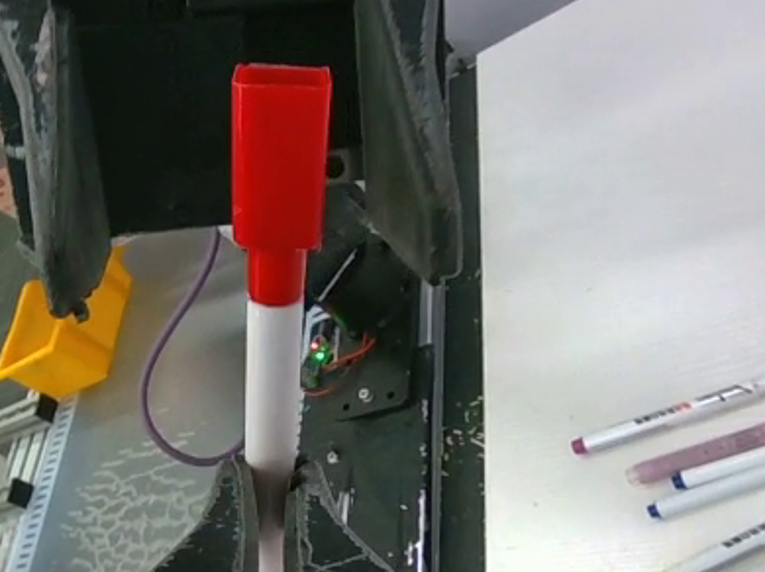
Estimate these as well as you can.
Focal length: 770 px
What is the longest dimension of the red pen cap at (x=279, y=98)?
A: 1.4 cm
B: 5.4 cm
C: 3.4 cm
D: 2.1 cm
C
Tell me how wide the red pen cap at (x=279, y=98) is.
1.3 cm
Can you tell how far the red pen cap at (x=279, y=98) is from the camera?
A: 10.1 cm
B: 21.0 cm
A
